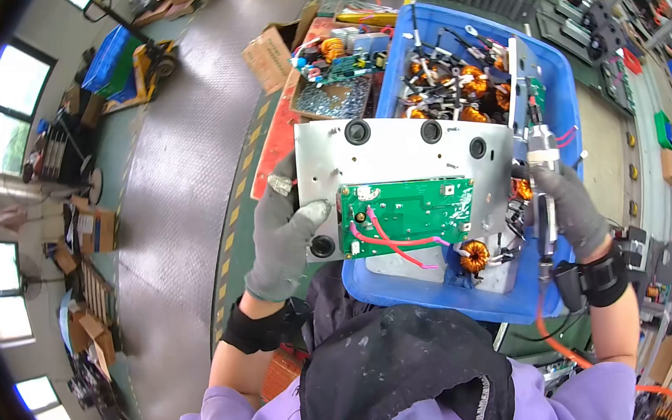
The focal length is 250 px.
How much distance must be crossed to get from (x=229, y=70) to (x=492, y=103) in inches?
71.65

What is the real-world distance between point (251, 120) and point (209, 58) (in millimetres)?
840

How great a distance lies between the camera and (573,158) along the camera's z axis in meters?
0.32

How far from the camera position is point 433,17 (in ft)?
1.30

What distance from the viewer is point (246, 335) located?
0.25 meters

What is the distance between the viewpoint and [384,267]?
0.54 m

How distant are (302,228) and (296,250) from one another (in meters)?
0.02

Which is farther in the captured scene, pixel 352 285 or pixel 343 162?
pixel 352 285

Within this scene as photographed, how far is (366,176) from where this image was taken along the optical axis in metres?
0.25

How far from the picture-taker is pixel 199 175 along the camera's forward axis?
1.54 m

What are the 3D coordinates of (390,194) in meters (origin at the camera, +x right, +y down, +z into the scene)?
(0.055, -0.015, 0.251)

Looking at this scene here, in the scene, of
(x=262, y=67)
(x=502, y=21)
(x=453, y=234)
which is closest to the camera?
(x=453, y=234)

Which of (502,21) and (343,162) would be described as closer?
(343,162)

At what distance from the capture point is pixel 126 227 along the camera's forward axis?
1.84 meters

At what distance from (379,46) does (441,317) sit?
23.14 inches

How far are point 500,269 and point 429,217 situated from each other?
15.43 inches

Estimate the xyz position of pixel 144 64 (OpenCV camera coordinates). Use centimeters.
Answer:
(-159.1, -116.0, 133.6)

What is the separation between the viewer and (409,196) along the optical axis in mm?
254

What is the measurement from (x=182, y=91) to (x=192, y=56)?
350 mm

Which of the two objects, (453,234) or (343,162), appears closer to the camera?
(343,162)

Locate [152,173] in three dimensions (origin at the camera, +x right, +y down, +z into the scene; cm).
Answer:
(-152.2, -28.8, 165.4)

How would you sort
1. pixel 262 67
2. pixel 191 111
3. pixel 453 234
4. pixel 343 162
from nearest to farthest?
pixel 343 162, pixel 453 234, pixel 262 67, pixel 191 111

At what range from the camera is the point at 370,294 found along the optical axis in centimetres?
37.2
